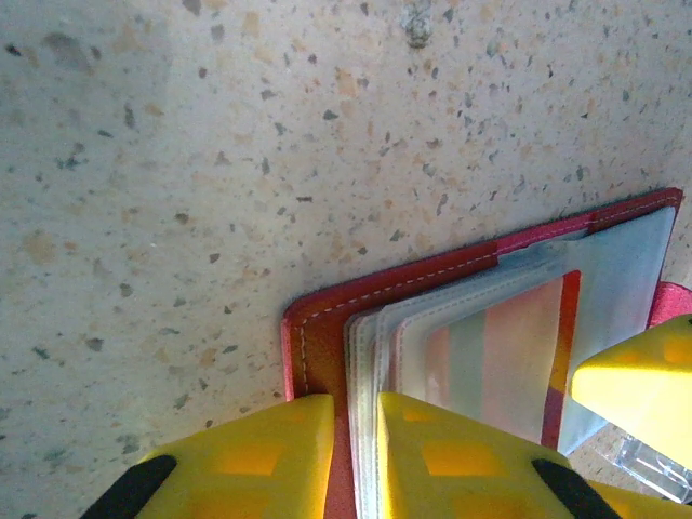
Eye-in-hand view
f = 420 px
Give the 3D distance separating point x=574, y=83 and point x=457, y=226. -> Roughly 0.050 m in a straight line.
What depth would a depth sensor at the camera report for point x=196, y=351? -> The camera is 0.074 m from point x=196, y=351.
Find the depth of point x=273, y=462. -> Approximately 0.069 m.
i need the depth for point x=609, y=501 -> About 0.091 m from the camera.
Depth check: which is nearer the camera, point x=633, y=251 or point x=574, y=83? -> The closer one is point x=574, y=83.
what is distance of point x=457, y=226 to the camera -> Roughly 0.100 m.
Depth reading at point x=450, y=65? -> Somewhere near 0.084 m.
